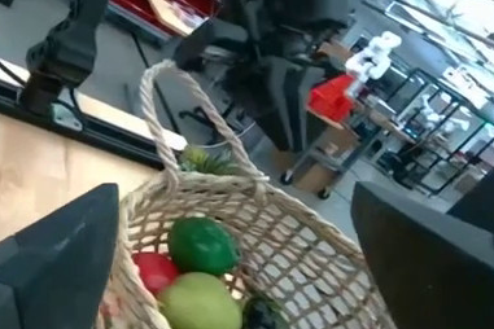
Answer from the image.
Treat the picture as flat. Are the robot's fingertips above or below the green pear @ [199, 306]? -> Above.
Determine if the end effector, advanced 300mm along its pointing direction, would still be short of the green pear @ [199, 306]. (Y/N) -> N.
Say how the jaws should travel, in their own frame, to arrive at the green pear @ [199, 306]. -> 6mm left, 230mm down, 202mm forward.
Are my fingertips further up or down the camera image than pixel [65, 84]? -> Down.
